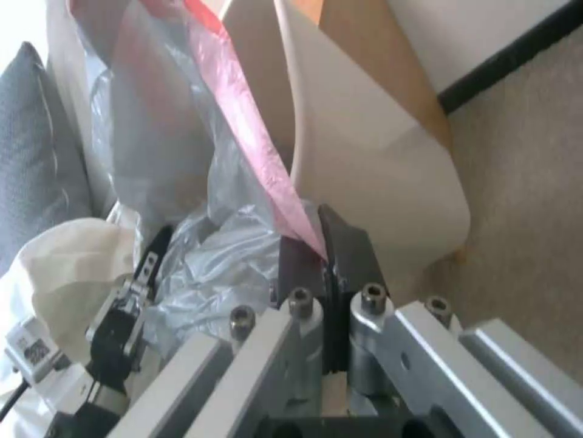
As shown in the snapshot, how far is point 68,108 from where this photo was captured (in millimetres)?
680

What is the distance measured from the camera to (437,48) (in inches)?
26.32

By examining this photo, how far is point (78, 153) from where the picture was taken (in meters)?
0.692

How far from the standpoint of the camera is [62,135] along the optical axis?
2.128 ft

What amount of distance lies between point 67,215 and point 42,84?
21.8 centimetres

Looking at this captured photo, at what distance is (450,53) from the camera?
663mm

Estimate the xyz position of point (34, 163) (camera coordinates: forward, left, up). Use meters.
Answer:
(0.599, 0.531, 0.083)

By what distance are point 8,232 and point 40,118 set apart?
0.613 ft

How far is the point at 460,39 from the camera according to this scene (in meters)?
0.650

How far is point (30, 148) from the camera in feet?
1.972

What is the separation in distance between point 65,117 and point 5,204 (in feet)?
0.599

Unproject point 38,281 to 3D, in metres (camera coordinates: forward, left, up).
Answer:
(0.389, 0.339, -0.064)

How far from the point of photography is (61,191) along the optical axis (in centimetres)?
61.5

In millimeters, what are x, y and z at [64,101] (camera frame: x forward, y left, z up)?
(675, 529, 202)

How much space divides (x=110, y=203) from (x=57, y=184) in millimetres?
135

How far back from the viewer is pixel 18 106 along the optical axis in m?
0.603
